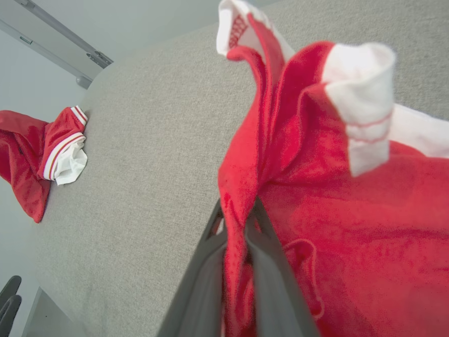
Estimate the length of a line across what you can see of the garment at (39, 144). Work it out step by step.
Real span: about 18.3 cm
Opposite edges: (0, 175), (83, 112)
Span in the image = sqrt((83 - 0)^2 + (175 - 112)^2) = 104 px
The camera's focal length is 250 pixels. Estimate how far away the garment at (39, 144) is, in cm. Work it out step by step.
Distance = focal length * real span / span in the image = 250 * 18.3 / 104 = 44.0 cm
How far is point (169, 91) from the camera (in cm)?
34.3
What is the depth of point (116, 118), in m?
0.408
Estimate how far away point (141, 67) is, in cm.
42.8
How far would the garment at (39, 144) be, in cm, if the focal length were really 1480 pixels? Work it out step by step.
Distance = focal length * real span / span in the image = 1480 * 18.3 / 104 = 260.4 cm
